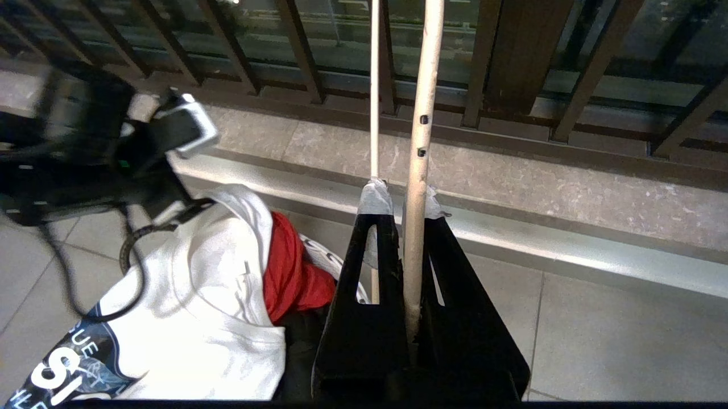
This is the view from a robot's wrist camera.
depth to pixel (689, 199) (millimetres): 515
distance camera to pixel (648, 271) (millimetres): 652
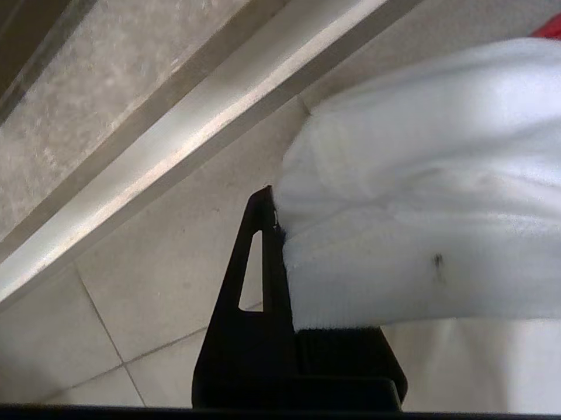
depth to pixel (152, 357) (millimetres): 733
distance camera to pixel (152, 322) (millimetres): 716
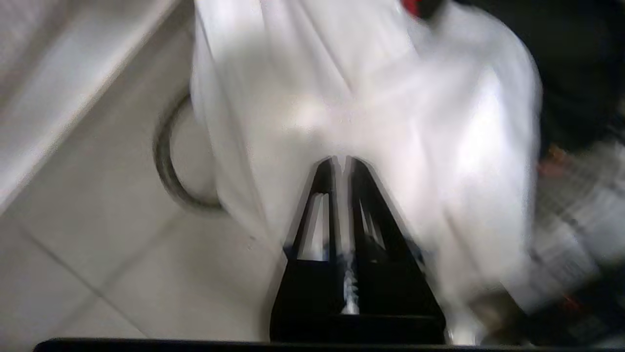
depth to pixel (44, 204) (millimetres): 694
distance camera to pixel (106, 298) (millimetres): 760
